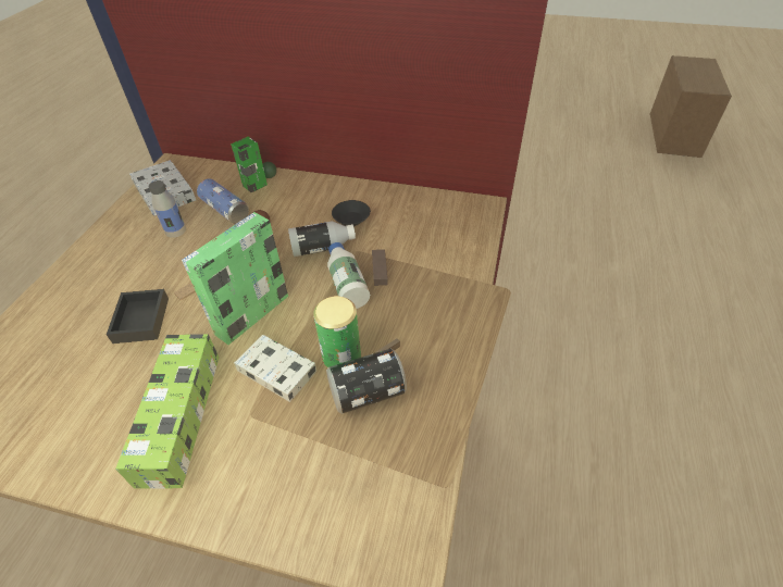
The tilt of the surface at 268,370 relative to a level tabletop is 0°.
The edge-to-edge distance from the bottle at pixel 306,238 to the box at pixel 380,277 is 4.7 centimeters.
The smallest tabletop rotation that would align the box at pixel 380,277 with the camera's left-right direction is 86°.
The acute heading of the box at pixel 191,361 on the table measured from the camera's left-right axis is 90°.
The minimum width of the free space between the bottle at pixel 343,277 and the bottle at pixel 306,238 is 1.0 centimeters.
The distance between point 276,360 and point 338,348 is 11.6 centimeters.
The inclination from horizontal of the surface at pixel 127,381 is 0°.
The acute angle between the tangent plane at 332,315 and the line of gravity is 90°.
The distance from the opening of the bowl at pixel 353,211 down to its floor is 1.9 centimeters.
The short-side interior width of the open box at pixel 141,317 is 6.7 centimeters.
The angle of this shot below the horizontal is 47°.
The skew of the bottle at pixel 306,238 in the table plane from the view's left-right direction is 14°.
